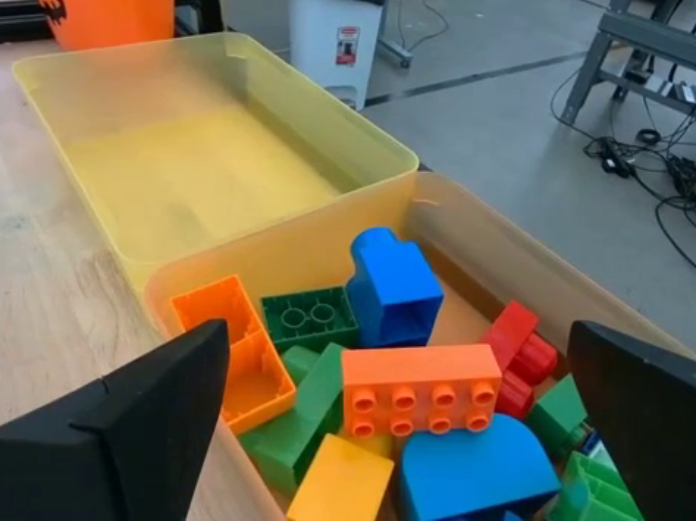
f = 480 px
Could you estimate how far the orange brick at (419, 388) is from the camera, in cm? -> About 18.8 cm
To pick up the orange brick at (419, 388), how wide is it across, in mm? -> About 33 mm
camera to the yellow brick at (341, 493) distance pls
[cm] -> About 18.7 cm
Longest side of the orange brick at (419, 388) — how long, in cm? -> About 6.2 cm
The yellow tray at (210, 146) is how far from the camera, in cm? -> About 40.5 cm
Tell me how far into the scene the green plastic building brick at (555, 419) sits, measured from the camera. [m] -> About 0.223 m
